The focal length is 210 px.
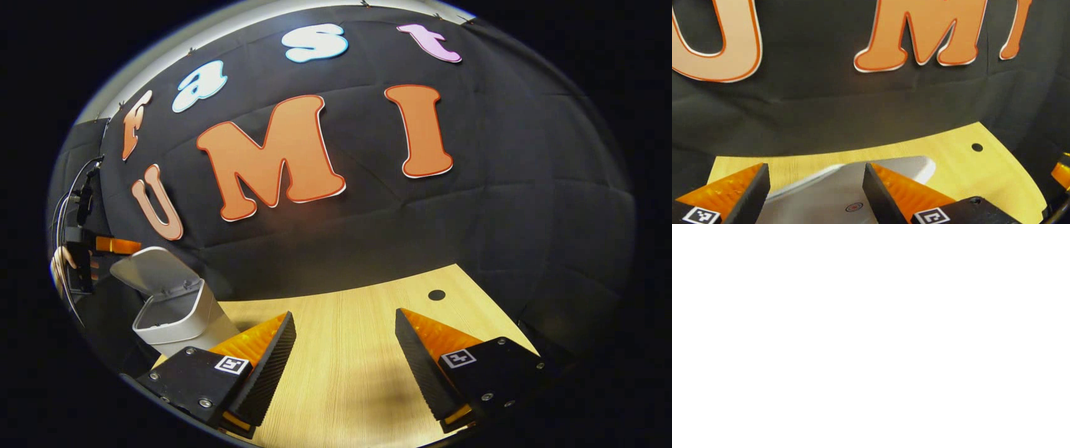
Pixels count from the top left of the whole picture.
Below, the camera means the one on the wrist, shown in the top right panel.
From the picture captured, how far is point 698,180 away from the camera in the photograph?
0.60m

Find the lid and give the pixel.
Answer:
(814, 220)

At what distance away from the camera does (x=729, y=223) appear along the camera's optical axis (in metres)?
0.06

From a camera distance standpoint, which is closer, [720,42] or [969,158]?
[720,42]

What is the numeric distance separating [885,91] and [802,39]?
0.855ft

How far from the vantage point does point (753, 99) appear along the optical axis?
0.41 m

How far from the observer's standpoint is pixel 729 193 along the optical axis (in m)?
0.09

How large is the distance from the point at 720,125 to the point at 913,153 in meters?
0.69

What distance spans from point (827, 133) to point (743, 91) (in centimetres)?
28.5

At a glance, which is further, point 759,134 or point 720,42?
point 759,134

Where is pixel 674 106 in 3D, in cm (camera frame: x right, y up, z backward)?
(-49.2, -0.6, -33.9)

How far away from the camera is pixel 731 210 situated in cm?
7.3

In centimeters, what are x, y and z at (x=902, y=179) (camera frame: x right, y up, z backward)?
(2.4, -5.4, -13.6)

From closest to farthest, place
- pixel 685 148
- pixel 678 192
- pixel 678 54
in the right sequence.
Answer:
pixel 678 54 < pixel 685 148 < pixel 678 192

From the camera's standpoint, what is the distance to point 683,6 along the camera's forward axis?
0.20 meters

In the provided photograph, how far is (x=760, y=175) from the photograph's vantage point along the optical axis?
12.5 centimetres

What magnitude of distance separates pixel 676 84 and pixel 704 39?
171 millimetres

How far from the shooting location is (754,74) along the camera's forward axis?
35.8 cm
